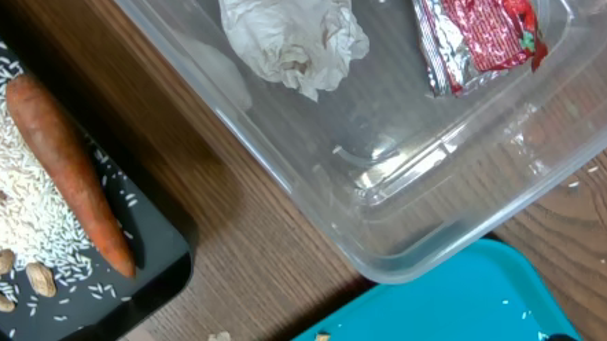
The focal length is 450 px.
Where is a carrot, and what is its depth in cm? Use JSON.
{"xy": [72, 172], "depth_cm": 24.5}
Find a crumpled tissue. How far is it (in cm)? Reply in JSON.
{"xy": [286, 14], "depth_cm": 21.2}
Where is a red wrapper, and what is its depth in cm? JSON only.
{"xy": [477, 7], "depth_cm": 21.8}
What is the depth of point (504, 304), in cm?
29.8
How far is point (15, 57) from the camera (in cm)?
23.8
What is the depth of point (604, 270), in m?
0.30
